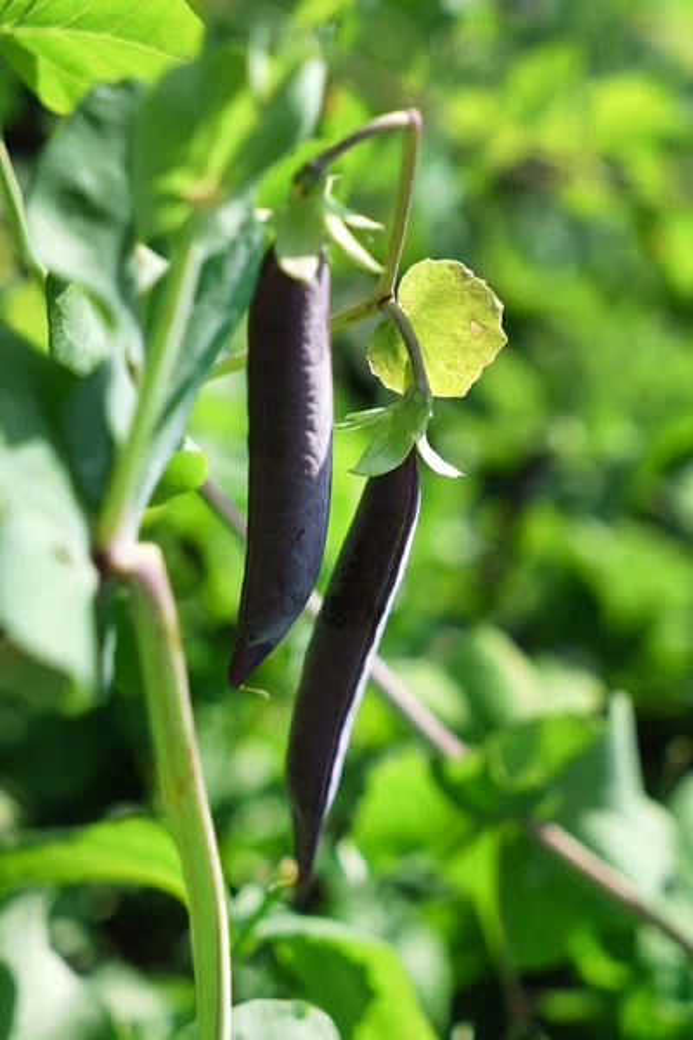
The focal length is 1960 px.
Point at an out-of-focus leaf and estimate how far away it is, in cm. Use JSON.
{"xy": [207, 325], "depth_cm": 34.3}
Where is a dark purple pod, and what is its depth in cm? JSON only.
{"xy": [284, 460], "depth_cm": 35.1}
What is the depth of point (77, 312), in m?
0.371
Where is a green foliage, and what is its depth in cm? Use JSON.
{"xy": [440, 328], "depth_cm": 37.6}
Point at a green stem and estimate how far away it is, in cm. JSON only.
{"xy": [181, 779], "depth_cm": 35.0}
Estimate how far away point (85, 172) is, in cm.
33.3
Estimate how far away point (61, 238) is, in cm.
32.8
